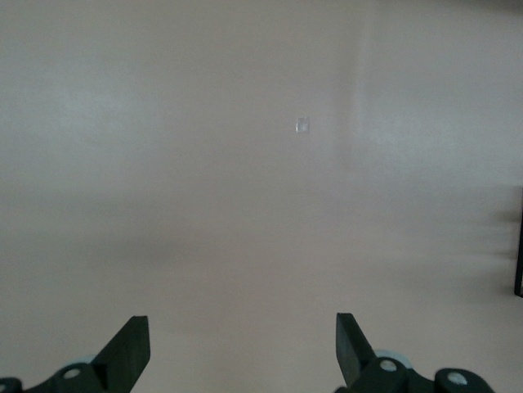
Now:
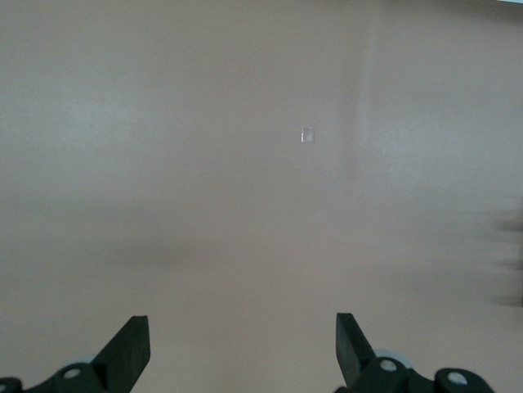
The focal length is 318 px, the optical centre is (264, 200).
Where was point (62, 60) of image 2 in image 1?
[52, 47]
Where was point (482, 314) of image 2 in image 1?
[475, 304]
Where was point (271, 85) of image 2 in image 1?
[266, 74]
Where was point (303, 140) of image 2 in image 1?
[298, 130]
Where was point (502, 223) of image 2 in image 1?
[496, 213]
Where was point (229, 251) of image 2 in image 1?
[224, 242]
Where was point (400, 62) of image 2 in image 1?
[395, 51]
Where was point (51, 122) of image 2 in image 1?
[42, 111]
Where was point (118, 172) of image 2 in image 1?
[112, 162]
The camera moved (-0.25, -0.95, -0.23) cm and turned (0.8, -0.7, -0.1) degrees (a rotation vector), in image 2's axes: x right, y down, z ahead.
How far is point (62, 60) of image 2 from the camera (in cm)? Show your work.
In image 1: (52, 47)
Lens distortion: small
With the camera's turn undone = (52, 47) rotated by (-0.8, 0.7, 0.1) degrees = (59, 53)
Disparity in y = 53 − 60 = -7 px, too small to triangulate
Depth ≈ 57.7 cm
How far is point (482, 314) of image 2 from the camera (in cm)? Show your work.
In image 1: (475, 304)
Lens distortion: small
With the camera's turn undone = (475, 304) rotated by (-0.8, 0.7, 0.1) degrees = (481, 310)
Disparity in y = 310 − 314 = -4 px, too small to triangulate
Depth ≈ 63.6 cm
